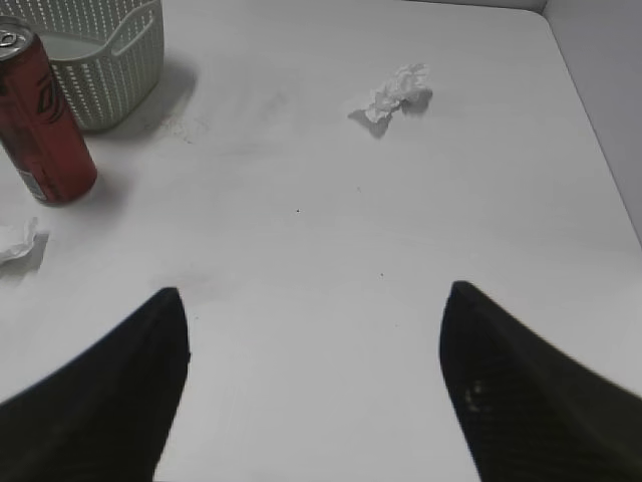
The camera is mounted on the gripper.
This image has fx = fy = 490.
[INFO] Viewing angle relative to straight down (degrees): 35°
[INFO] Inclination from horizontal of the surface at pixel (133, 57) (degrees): 82°
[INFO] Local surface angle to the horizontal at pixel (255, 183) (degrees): 0°
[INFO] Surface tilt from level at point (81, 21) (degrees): 76°
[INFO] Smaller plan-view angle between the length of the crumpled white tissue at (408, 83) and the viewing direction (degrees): 50°
